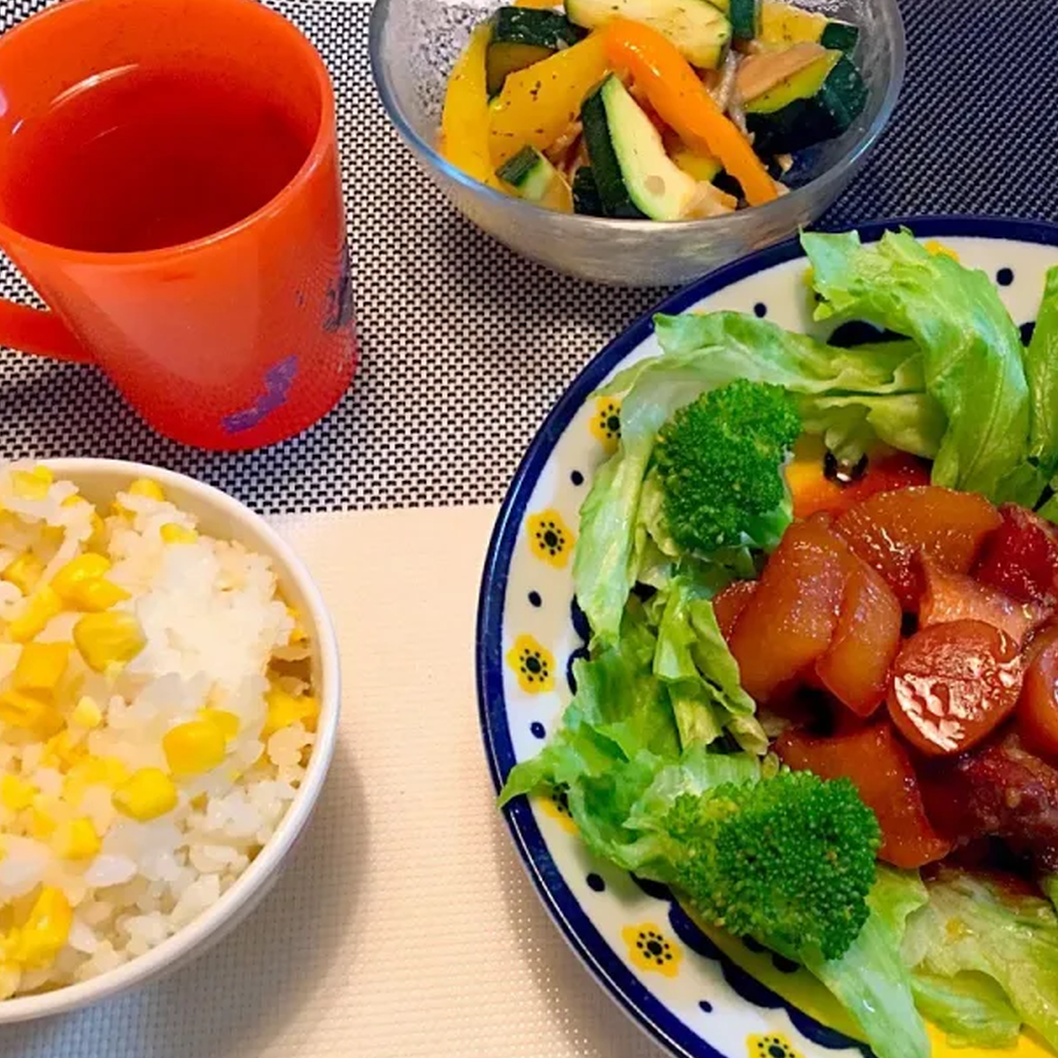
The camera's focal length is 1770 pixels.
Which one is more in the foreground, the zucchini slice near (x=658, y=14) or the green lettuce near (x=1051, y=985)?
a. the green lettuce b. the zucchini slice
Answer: a.
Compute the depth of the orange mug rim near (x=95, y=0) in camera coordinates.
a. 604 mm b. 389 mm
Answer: b.
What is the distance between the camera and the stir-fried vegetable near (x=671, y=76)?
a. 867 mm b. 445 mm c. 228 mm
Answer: b.
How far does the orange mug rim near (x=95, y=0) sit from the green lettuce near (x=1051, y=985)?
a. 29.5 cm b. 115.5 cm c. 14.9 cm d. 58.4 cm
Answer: a.
